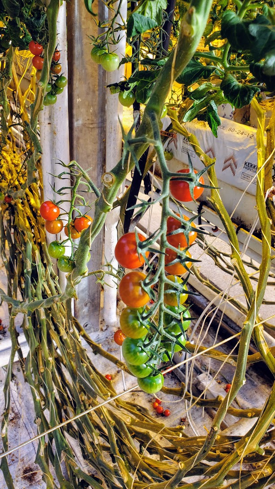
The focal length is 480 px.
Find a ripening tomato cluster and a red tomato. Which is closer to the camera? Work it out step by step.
Ripening tomato cluster: at (136, 310), depth ≈ 50.1 cm
Red tomato: at (128, 251), depth ≈ 44.1 cm
Comparison: 44.1 < 50.1
Answer: red tomato
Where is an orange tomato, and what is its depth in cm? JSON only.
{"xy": [179, 235], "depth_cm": 45.4}
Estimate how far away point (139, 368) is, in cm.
53.9
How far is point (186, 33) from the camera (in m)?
0.334
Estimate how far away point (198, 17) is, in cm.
32.7
